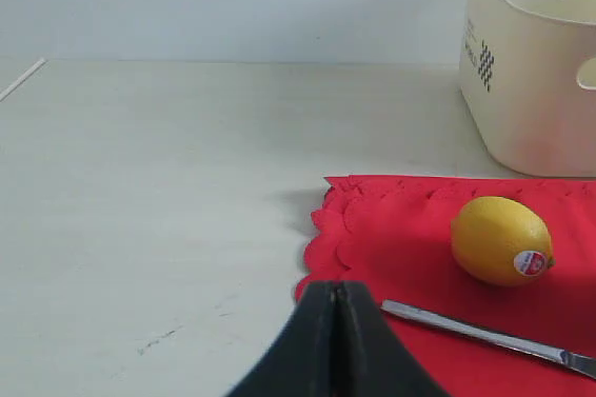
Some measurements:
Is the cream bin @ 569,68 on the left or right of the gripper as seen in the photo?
right
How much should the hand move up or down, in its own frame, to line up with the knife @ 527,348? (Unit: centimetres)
12.7 down
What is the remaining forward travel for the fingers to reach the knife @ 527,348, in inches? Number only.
6.0
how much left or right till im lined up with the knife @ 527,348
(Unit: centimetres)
11.1 to the right
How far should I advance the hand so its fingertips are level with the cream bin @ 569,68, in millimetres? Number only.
299
